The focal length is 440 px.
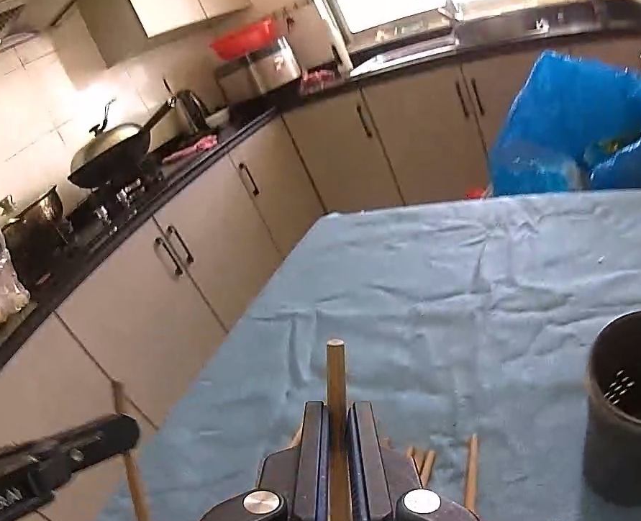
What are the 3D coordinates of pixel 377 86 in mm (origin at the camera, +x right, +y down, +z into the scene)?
(195, -612, 1461)

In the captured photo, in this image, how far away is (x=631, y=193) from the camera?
0.450 m

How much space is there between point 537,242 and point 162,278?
991 millimetres

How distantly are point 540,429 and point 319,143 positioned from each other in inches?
61.04

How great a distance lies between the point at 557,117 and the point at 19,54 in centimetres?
173.1

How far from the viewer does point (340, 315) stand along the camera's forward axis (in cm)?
48.2

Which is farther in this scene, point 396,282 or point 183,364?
point 183,364

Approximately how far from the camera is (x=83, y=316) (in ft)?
3.123

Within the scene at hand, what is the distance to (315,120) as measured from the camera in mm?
1640

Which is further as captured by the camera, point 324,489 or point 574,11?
point 574,11

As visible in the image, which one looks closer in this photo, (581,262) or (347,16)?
(581,262)

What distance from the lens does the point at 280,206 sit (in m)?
1.650

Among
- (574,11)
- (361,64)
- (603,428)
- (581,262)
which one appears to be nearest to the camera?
(603,428)

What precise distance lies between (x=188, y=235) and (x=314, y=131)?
692 millimetres

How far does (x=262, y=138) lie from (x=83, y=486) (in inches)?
50.47

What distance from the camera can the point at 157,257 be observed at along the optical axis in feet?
3.814

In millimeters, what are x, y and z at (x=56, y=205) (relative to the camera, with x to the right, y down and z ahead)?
(-755, -172, 1101)

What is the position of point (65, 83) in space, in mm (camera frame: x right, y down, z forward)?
(-998, -717, 1436)

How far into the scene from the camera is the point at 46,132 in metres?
1.370

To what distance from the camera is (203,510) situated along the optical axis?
32.2 cm

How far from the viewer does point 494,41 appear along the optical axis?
1230 mm

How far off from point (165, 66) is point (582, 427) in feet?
6.985

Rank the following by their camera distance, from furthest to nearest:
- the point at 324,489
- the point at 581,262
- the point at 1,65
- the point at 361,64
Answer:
the point at 361,64 → the point at 1,65 → the point at 581,262 → the point at 324,489
